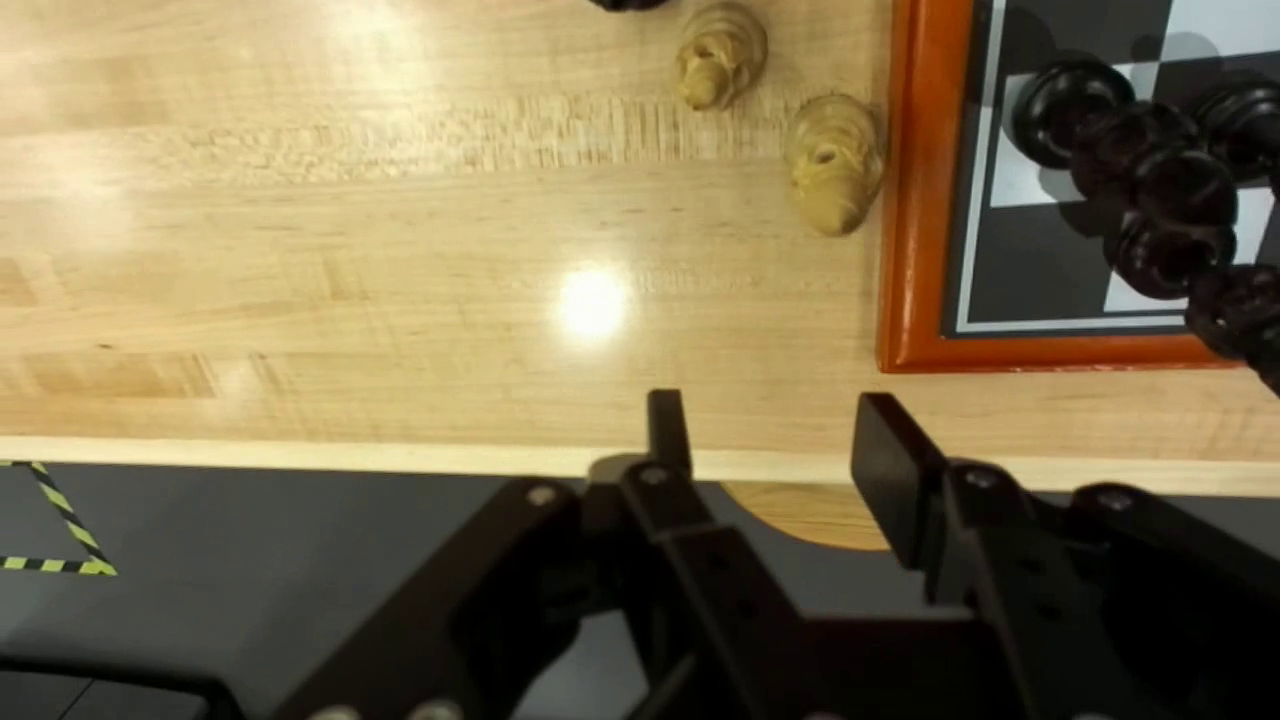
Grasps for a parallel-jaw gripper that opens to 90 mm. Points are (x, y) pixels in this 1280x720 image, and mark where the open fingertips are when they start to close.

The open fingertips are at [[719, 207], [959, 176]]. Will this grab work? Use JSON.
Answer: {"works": true}

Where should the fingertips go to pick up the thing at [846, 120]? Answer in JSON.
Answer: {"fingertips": [[829, 259], [842, 79]]}

